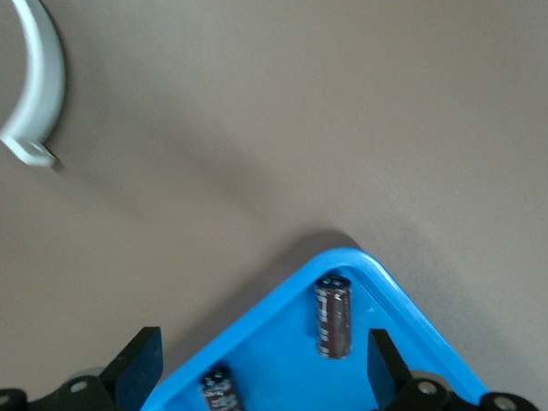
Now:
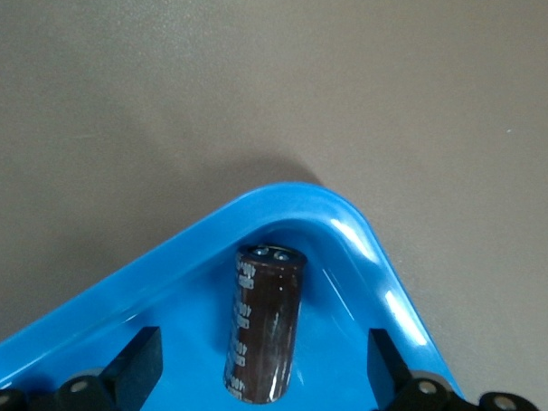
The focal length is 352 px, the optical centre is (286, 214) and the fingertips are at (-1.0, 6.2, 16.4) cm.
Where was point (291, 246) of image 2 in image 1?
[341, 275]
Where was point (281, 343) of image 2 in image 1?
[344, 327]
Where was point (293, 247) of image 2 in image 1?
[342, 276]
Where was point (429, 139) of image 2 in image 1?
[411, 207]
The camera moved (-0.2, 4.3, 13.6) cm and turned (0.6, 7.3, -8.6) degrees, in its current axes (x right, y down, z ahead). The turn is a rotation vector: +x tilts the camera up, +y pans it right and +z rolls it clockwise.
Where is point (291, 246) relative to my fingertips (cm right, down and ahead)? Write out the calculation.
Same point in image 1: (341, 275)
Lens distortion: small
With the camera's turn undone = (341, 275) rotated by (-0.6, -7.3, 8.6) degrees = (286, 282)
Shift in y = 282 - 246 = 36 px
Pixels from centre = 282 - 214 = 68 px
Depth = (focal length * move down - pixels from centre * move ahead) / shift = (352 * 4.3 - 68 * 13.6) / 36 = (1513.6 - 924.8) / 36 = 588.8 / 36 = 16.4 cm
Right of the camera = (x - centre x) * depth / focal length = (291 - 286) * 16.4 / 352 = 0.2 cm
Down from the camera = (y - centre y) * depth / focal length = (246 - 214) * 16.4 / 352 = 1.5 cm
Offset = (right, down, depth) - fingertips = (0.2, 1.5, 16.4) - (-1.0, 6.2, 16.4) = (1.2, -4.7, 0.0) cm
Between the fingers? no
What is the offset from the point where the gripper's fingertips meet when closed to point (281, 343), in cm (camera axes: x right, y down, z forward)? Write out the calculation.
Same point in image 1: (344, 327)
Lens distortion: small
With the camera's turn undone = (344, 327) rotated by (-0.6, -7.3, 8.6) degrees = (281, 334)
Shift in y = 334 - 343 = -9 px, too small to triangulate
Depth by eye: about 13.7 cm
Right of the camera = (x - centre x) * depth / focal length = (281 - 286) * 13.7 / 352 = -0.2 cm
Down from the camera = (y - centre y) * depth / focal length = (343 - 214) * 13.7 / 352 = 5.0 cm
Offset = (right, down, depth) - fingertips = (-0.2, 5.0, 13.7) - (-1.0, 6.2, 16.4) = (0.8, -1.2, -2.7) cm
Between the fingers? maybe
